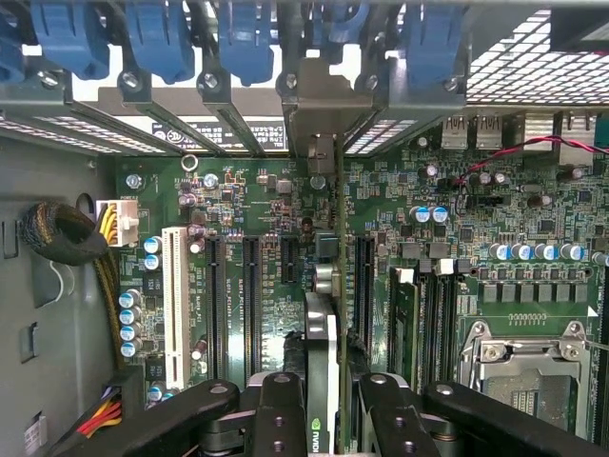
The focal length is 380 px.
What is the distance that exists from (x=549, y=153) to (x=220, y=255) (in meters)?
0.176

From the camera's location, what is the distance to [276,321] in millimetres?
211

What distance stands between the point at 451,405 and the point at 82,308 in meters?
0.174

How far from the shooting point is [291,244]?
0.676 ft

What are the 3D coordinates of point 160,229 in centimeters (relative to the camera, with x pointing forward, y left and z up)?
(20.5, 7.9, 0.2)

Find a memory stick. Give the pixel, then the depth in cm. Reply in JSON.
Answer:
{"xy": [404, 314], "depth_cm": 19.9}

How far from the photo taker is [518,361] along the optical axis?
8.29 inches

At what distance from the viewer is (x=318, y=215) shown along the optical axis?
0.677 ft

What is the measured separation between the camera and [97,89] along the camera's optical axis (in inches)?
3.77

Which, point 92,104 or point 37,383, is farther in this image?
point 37,383

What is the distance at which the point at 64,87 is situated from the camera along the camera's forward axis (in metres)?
0.094

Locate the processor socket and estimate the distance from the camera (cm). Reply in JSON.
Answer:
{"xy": [529, 366], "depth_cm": 21.1}

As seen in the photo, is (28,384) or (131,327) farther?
(131,327)

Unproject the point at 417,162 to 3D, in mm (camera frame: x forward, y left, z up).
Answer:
(205, -62, 39)

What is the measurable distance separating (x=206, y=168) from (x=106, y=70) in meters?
0.114

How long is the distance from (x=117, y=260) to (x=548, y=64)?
0.698 feet

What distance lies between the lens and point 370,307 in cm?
20.9

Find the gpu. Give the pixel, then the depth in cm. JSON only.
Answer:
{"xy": [323, 362], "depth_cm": 12.6}

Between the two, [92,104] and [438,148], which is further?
[438,148]

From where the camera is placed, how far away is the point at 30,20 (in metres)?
0.086
